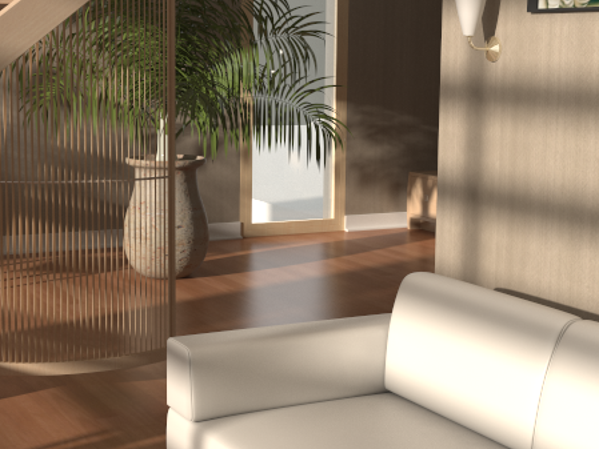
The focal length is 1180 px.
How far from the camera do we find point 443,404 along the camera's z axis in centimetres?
320

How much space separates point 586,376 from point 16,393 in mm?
2741

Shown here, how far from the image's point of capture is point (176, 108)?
20.2ft

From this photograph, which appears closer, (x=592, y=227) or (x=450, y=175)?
(x=592, y=227)

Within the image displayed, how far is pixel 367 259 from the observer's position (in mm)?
7960

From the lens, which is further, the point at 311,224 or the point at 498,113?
the point at 311,224

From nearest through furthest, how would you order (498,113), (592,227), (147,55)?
(592,227) → (498,113) → (147,55)

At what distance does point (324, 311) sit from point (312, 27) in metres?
3.18

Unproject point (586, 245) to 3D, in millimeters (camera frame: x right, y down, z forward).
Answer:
(833, 62, 3405)

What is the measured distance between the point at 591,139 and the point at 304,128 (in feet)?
18.6

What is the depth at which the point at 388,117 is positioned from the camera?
365 inches

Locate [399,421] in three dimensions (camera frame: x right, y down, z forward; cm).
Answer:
(27, 53, 316)

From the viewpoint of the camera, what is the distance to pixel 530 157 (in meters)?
3.61

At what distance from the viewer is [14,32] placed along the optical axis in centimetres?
333

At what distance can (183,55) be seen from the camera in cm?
694

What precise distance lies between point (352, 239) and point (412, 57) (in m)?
1.59

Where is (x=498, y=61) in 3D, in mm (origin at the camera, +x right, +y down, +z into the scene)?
(630, -516, 3723)

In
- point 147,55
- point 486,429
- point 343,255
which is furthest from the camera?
point 343,255

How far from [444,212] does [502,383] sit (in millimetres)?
1132

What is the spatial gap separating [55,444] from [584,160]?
2085mm

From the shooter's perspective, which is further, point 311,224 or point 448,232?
point 311,224

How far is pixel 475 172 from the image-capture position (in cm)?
386

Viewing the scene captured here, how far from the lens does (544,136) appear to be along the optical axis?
11.6 ft
